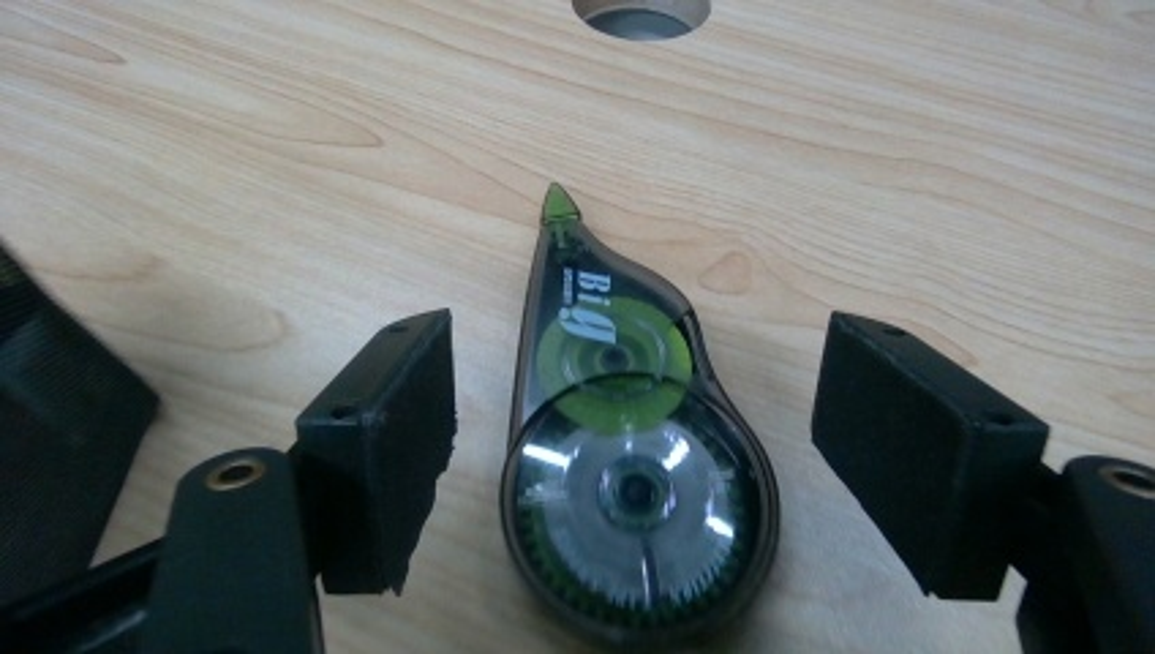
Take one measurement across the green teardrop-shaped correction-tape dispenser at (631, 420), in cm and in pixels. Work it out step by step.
Real size ≈ 4.6 cm
Edges: (512, 405), (755, 436)
Apparent size = √((755 - 512)² + (436 - 405)²) = 245 px
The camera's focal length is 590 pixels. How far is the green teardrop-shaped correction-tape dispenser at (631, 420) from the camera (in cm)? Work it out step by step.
Depth = focal length · real size / apparent size = 590 · 4.6 / 245 = 11.1 cm
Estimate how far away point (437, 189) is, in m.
0.162
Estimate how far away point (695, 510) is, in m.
0.101
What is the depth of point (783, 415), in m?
0.127
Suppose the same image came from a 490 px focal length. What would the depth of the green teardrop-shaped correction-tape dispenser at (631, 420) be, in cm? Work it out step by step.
Depth = focal length · real size / apparent size = 490 · 4.6 / 245 = 9.2 cm
